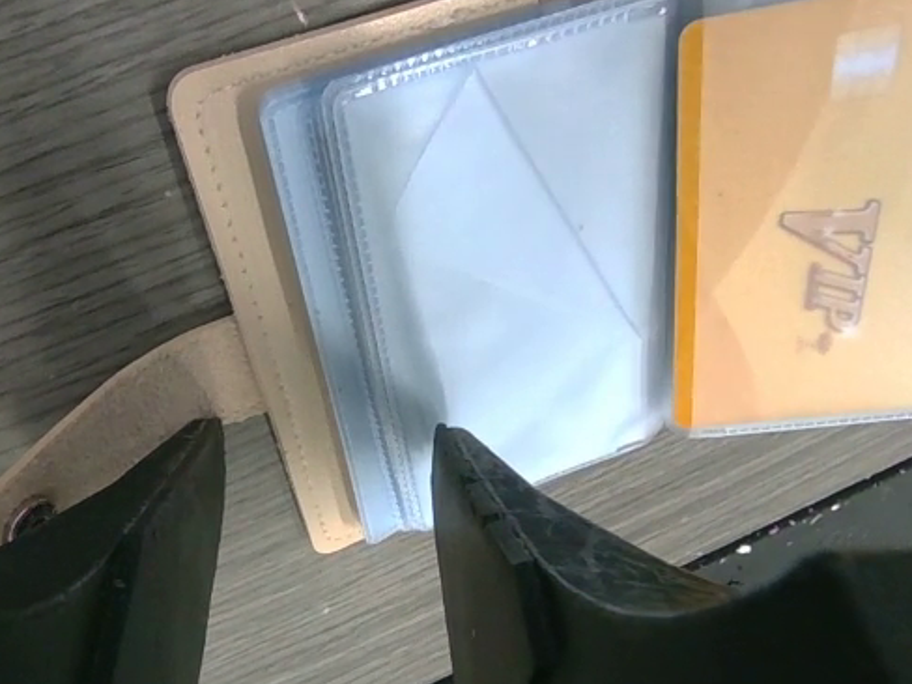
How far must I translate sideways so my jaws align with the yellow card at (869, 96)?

Right 85 mm

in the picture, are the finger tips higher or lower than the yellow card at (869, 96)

Lower

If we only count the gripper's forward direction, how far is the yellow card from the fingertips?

26 mm

